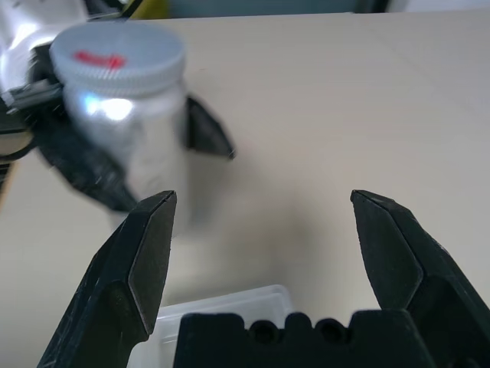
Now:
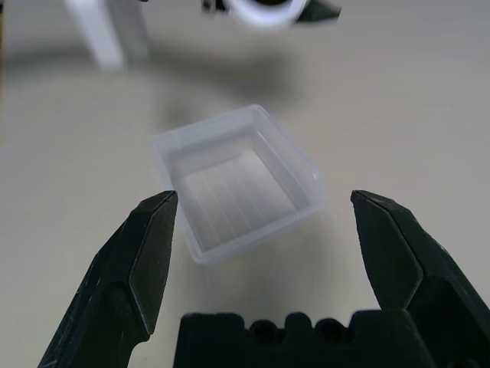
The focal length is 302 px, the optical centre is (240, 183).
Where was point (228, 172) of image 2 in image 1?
hidden
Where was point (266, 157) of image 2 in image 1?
hidden
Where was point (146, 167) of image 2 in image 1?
hidden
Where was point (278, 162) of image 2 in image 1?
hidden
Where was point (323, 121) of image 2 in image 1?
[356, 286]
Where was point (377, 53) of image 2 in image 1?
[439, 184]
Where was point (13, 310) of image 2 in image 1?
out of view
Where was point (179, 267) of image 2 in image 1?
out of view
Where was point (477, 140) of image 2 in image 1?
out of view
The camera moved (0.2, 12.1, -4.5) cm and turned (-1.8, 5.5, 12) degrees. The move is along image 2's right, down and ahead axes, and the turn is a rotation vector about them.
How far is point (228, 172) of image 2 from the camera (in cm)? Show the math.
Same point in image 1: hidden, so can't triangulate
Depth ≈ 26.2 cm
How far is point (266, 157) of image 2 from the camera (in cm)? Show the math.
Same point in image 1: hidden, so can't triangulate
Depth ≈ 27.1 cm
